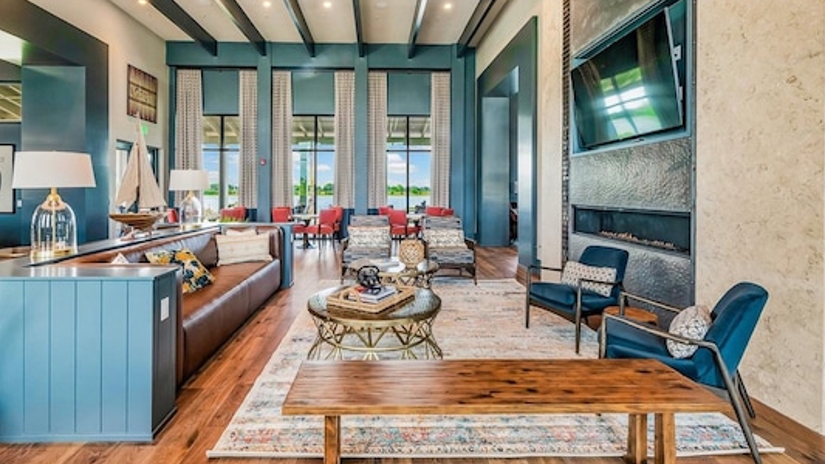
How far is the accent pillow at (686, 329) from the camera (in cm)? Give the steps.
Edges: (702, 305), (673, 357)
True span ≈ 33.7 cm
Span in the image = sqrt((702 - 673)^2 + (357 - 305)^2) = 60 px
Focal length ≈ 410 px
Depth = focal length * true span / span in the image = 410 * 33.7 / 60 = 230.3 cm
